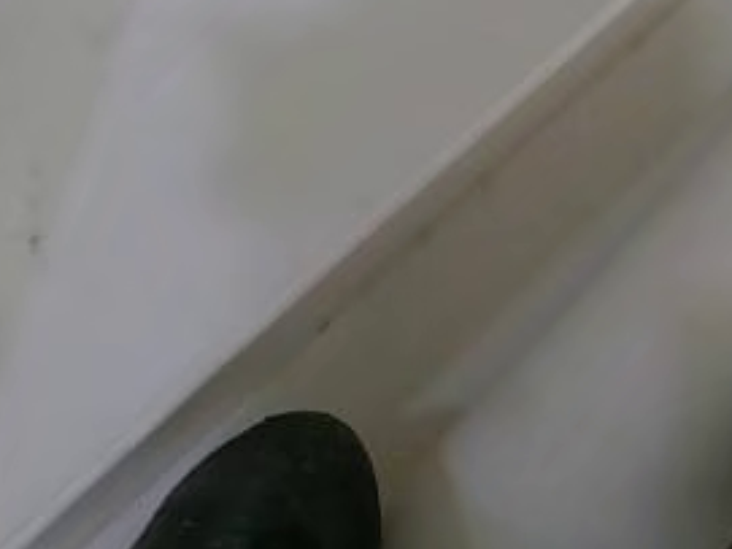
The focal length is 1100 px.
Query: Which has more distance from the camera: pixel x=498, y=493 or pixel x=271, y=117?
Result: pixel x=271, y=117
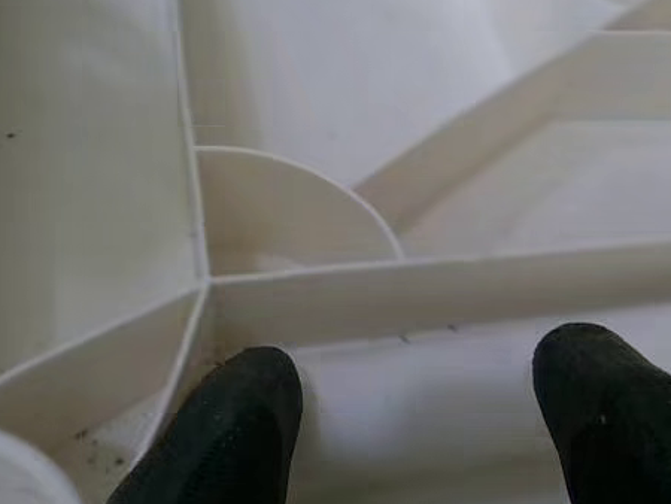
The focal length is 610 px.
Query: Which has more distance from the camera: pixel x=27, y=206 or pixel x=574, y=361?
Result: pixel x=27, y=206
